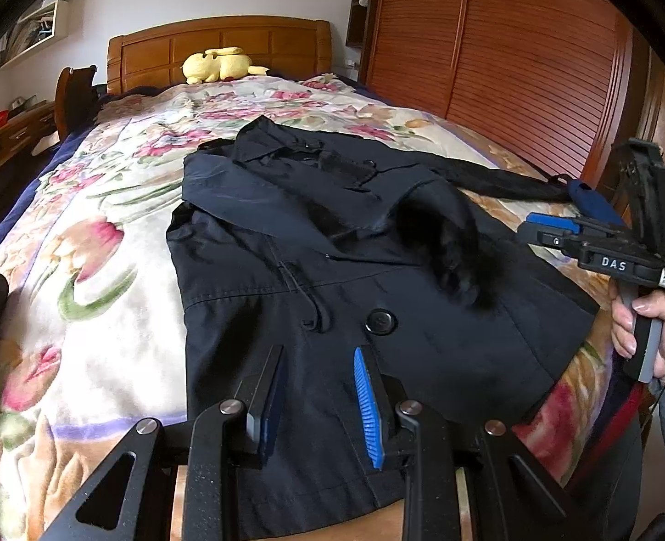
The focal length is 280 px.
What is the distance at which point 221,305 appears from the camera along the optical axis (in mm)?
208

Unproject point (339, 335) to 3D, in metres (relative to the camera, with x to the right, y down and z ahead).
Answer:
(0.006, 0.049, 0.213)

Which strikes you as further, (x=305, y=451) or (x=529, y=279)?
(x=529, y=279)

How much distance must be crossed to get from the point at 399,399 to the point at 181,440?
68 mm

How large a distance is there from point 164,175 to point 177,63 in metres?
1.380

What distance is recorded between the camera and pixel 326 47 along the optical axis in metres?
1.505

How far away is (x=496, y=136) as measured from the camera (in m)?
0.901

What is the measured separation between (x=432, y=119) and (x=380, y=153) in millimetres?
419

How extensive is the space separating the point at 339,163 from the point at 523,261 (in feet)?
1.130

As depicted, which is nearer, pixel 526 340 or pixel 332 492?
pixel 332 492

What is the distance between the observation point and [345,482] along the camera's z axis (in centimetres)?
12.2

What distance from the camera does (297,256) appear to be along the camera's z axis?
0.915ft

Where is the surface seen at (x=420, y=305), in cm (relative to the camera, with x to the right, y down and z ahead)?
(7.8, 3.0, 24.1)

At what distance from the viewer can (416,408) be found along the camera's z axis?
0.074m

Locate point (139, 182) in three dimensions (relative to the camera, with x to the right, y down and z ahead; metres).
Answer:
(-0.337, -0.162, 0.397)

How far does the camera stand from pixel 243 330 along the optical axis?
0.203 metres

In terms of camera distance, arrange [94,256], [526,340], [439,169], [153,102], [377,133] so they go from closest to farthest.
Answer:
[526,340]
[94,256]
[439,169]
[377,133]
[153,102]

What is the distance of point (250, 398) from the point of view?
78mm

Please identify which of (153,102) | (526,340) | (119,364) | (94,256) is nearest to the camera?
(119,364)

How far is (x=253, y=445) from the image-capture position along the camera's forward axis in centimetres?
6.2

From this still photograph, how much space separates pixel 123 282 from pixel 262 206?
0.574 ft

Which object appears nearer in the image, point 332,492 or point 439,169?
point 332,492

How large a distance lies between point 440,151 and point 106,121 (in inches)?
50.27
